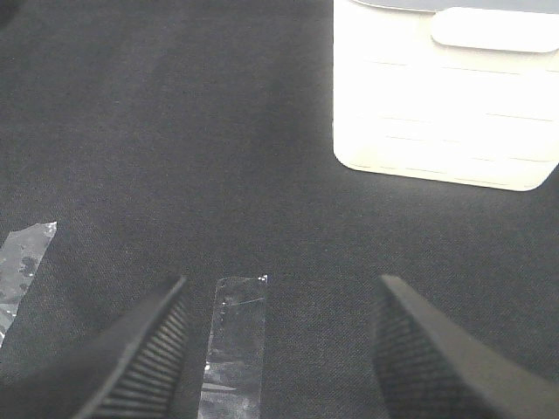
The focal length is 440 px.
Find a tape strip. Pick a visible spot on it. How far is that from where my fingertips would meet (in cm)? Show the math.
Where the fingertips would meet: at (280, 307), depth ≈ 12.0 cm
Tape strip: at (237, 341), depth ≈ 35.3 cm
Ahead = object depth − fingertip depth = 35.3 − 12.0 = 23.3 cm
Right of the fingertips ≈ -3.4 cm
Down from the fingertips ≈ 8.7 cm
Total distance = √(ahead² + right² + down²) = √(23.3² + (-3.4)² + 8.7²) = 25.1 cm
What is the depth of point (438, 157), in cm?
42.2
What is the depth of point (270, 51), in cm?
59.2
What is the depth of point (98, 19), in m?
0.642
